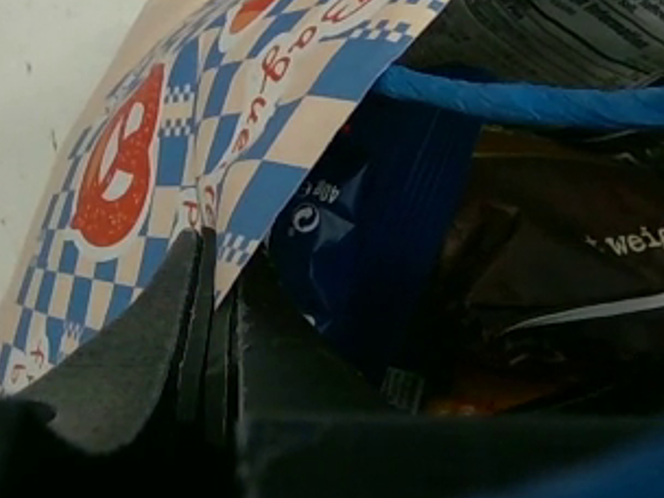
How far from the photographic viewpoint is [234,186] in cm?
12.9

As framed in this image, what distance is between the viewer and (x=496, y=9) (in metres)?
0.200

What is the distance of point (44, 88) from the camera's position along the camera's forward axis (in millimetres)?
463

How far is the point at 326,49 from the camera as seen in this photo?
0.435ft

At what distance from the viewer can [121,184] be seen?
18.4cm

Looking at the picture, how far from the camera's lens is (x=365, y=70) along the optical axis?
122 millimetres

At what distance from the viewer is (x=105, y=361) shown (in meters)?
0.086

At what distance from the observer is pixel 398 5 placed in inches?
5.14

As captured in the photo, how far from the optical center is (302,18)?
0.146 m
